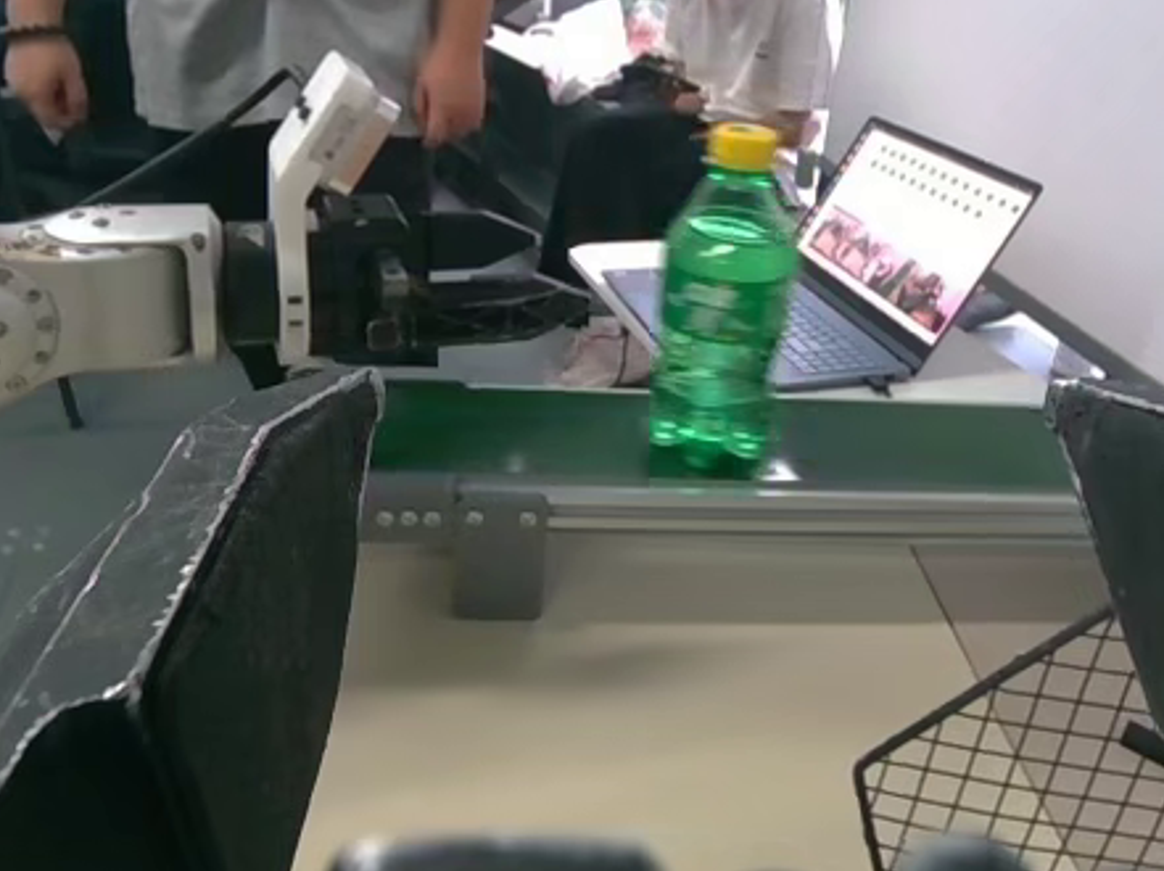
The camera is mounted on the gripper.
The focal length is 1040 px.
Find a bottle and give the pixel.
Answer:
(x=719, y=307)
